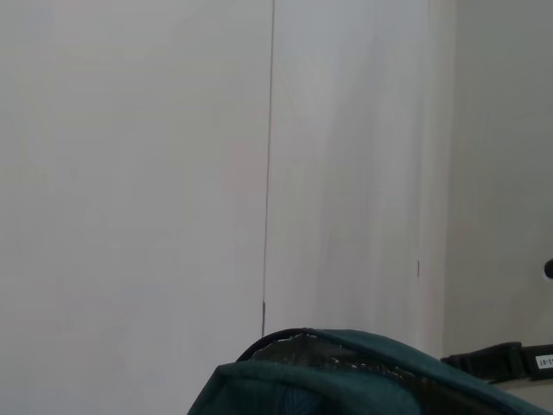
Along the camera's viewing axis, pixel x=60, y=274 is 390 millimetres out.
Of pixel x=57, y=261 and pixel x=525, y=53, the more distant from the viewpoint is pixel x=525, y=53.
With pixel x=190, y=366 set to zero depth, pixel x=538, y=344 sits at 941 millimetres.
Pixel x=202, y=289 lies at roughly 538 millimetres from the camera.
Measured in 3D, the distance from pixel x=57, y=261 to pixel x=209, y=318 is 201 millimetres.
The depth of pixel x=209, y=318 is 550 millimetres.
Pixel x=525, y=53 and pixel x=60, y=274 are 1486 millimetres apart.
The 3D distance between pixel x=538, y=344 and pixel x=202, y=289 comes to 1266 millimetres.
